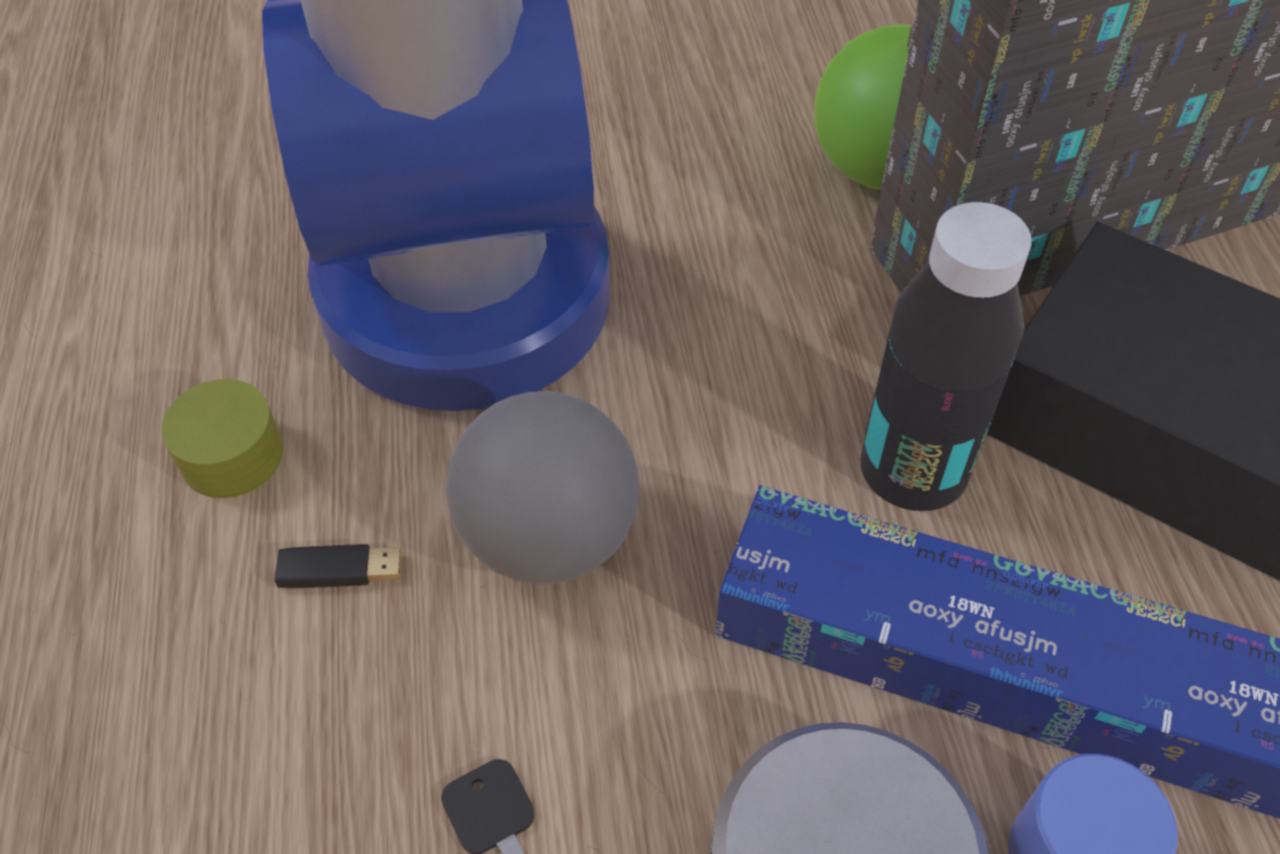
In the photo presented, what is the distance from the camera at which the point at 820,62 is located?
0.660 meters

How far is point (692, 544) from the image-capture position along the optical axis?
48.7 centimetres

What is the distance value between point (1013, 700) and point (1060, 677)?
1.8 centimetres

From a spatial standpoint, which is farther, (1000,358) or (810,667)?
(810,667)

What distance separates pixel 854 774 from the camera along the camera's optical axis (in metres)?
0.396

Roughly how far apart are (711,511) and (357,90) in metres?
0.205

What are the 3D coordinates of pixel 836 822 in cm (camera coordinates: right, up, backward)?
(6.1, -12.2, -38.7)

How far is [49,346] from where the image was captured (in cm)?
54.9

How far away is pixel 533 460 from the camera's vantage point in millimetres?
427

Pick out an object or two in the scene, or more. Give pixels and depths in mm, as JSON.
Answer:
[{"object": "cylinder", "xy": [223, 438], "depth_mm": 489}, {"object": "bottle", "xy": [947, 359], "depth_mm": 421}]

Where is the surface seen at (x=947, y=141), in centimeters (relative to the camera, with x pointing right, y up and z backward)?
(11.9, 11.0, -48.3)

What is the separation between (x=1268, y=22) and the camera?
476 millimetres

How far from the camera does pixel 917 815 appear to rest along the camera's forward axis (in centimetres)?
38.8

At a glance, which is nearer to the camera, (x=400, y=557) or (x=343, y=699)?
(x=343, y=699)

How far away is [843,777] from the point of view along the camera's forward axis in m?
0.395

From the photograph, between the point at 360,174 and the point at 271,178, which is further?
the point at 271,178

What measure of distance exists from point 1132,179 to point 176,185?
0.439 metres

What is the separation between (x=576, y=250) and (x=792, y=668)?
0.198 m
